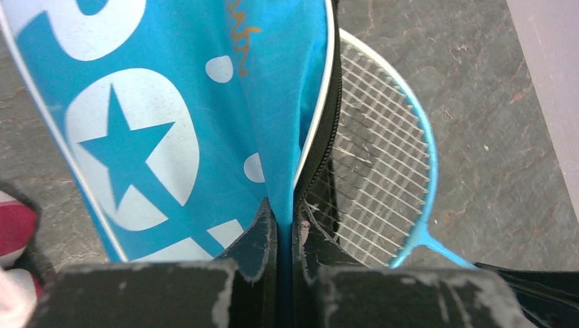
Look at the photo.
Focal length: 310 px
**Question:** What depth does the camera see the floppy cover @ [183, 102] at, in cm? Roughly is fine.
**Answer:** 21 cm.

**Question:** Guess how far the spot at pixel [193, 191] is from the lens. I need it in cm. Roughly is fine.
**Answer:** 21 cm.

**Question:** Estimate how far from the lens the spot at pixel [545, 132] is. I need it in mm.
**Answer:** 492 mm.

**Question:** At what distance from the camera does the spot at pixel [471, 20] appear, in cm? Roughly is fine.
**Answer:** 46 cm.

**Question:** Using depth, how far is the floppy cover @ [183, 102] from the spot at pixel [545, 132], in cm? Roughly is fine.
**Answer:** 56 cm.

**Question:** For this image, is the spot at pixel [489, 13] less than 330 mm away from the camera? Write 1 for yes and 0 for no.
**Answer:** 0

